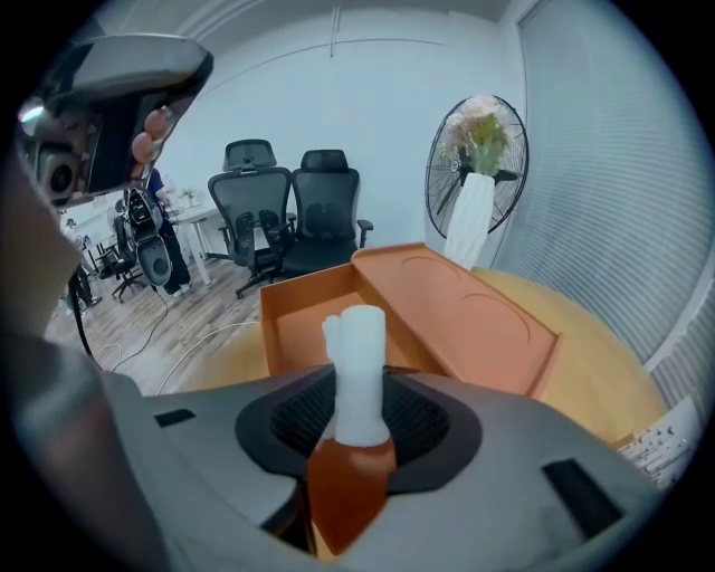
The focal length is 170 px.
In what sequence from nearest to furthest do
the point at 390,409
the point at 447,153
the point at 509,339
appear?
the point at 390,409
the point at 509,339
the point at 447,153

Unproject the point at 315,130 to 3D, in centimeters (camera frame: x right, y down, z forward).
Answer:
(-34.4, -124.4, 107.1)

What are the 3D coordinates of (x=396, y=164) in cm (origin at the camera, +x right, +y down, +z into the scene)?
(29.3, -90.6, 112.1)

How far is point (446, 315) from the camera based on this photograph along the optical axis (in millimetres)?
156

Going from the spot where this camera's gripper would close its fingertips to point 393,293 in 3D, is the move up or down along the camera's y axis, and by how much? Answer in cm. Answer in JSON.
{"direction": "up", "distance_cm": 4.1}

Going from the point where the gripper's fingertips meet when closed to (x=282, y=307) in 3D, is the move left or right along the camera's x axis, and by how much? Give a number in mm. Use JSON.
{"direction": "left", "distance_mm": 100}

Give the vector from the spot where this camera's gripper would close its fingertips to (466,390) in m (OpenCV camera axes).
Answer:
(0.055, -0.005, -0.047)

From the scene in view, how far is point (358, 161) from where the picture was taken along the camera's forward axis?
1165 mm

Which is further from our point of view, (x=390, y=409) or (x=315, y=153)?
(x=315, y=153)

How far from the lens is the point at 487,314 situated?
15.3cm

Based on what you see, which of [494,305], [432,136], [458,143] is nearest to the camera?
[494,305]

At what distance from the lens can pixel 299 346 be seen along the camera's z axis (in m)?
0.192

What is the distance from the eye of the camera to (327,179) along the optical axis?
120.0cm

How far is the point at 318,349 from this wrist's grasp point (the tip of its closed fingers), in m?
0.097

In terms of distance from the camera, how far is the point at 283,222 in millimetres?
1186

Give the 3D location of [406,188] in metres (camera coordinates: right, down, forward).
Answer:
(0.380, -0.745, 1.198)

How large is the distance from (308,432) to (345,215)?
141.2cm

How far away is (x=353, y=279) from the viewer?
0.855 feet

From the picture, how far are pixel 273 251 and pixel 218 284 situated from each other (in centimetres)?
105.9

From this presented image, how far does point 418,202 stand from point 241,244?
1.421m

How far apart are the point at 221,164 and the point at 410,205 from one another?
2.044 m

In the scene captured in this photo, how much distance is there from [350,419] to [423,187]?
145.0cm

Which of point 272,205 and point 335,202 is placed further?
point 335,202

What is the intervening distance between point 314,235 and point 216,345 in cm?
118.6

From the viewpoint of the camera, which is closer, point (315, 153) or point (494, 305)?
point (494, 305)

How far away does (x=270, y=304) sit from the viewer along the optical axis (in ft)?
0.695

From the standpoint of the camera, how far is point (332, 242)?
1354mm
